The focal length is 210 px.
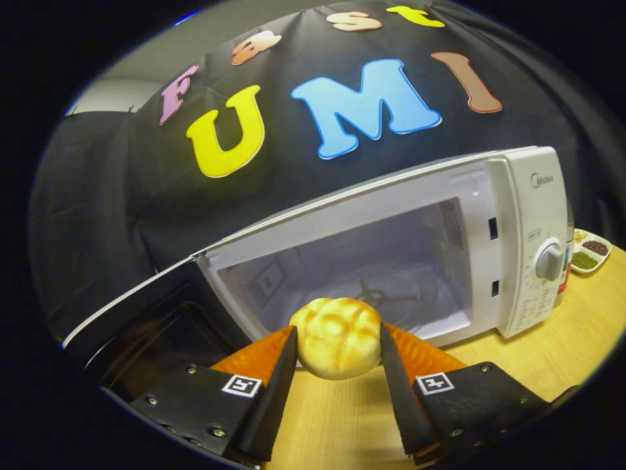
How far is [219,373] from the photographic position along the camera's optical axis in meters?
0.067

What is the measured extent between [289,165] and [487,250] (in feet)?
1.617

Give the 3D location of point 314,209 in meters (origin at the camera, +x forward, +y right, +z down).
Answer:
(0.148, 0.001, -0.020)

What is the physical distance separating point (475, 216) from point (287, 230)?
0.475ft

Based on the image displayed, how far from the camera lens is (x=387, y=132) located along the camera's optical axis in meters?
0.431

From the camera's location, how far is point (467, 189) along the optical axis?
0.397 ft

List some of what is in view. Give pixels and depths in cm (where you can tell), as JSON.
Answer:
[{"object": "golden bread bun", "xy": [337, 336], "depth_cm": 11.4}, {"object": "white microwave", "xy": [529, 241]}, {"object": "round dial", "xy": [548, 261]}, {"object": "turntable hub", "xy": [376, 297]}, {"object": "small white dish", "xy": [591, 251]}, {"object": "wooden table", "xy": [575, 346]}]

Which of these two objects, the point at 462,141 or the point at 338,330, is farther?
the point at 462,141

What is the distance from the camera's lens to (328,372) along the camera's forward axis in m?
0.104

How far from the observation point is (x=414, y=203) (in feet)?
0.433

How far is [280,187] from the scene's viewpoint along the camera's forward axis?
54.7 cm

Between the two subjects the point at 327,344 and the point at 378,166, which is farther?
the point at 378,166

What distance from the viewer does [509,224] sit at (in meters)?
0.113

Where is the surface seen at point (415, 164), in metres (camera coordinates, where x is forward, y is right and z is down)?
(0.439, 0.235, -0.197)

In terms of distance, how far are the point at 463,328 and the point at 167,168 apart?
914 mm

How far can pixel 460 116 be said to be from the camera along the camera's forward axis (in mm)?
365

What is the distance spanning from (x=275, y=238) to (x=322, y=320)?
7.8 cm

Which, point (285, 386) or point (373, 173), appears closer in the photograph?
point (285, 386)
